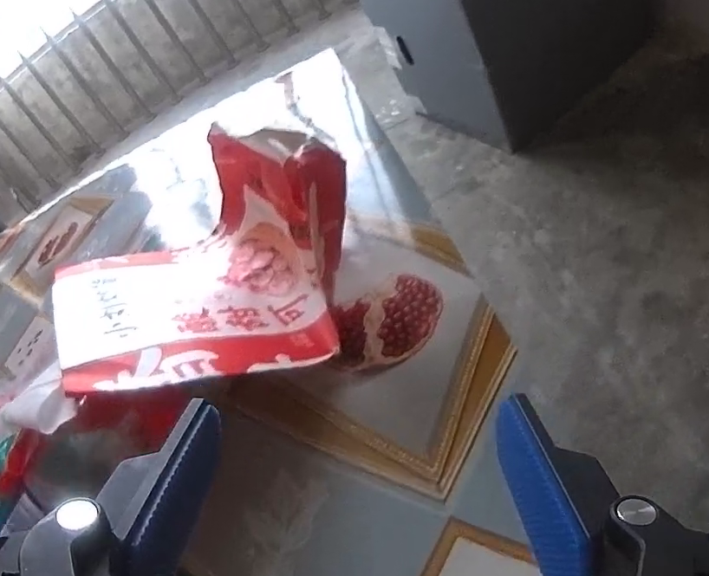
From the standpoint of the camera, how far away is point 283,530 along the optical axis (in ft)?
0.66

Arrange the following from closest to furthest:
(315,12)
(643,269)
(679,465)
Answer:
(679,465), (643,269), (315,12)

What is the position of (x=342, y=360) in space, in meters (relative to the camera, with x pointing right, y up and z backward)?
(-0.005, -0.033, -0.243)

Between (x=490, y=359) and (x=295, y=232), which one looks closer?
(x=490, y=359)

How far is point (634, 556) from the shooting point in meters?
0.07

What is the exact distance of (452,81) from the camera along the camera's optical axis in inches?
38.66

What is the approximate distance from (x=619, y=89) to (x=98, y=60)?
79.62 inches

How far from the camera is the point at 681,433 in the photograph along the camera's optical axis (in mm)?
549

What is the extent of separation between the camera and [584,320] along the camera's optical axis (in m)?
0.71

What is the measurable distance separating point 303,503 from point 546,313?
0.62 meters

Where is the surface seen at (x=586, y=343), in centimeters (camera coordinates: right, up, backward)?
(32.1, -7.8, -68.9)

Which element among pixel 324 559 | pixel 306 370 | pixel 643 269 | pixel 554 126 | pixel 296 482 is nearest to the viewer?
pixel 324 559

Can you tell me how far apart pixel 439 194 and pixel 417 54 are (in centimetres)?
30.1

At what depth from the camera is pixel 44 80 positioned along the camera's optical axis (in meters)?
1.94

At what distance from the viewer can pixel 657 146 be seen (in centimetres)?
84.7

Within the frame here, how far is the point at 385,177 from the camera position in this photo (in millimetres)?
322

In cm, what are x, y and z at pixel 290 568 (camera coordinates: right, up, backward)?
(-2.5, -11.0, -18.8)

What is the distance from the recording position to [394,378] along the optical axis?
226mm

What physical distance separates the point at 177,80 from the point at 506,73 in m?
1.72

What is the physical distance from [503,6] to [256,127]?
30.27 inches

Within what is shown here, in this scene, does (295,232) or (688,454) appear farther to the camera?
(688,454)

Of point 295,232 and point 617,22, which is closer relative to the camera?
point 295,232

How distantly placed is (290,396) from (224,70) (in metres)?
2.20
